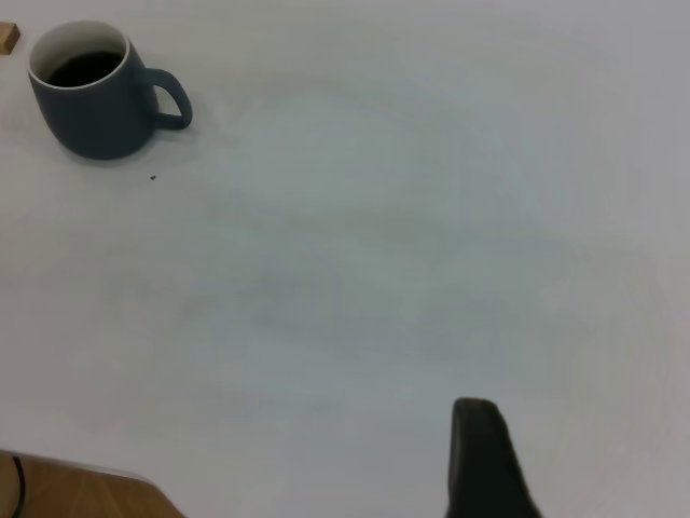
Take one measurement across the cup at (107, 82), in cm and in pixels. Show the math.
True span ~ 9.3 cm
Edges: (43, 113), (144, 66)
Apparent span = sqrt((144 - 43)**2 + (113 - 66)**2) = 111 px
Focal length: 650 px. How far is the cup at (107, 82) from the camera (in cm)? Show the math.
Distance = focal length * true span / apparent span = 650 * 9.3 / 111 = 54.5 cm
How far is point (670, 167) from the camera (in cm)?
60.0
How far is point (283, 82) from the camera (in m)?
0.64
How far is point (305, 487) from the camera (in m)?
0.45
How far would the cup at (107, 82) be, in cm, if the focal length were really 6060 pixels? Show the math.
Distance = focal length * true span / apparent span = 6060 * 9.3 / 111 = 507.7 cm
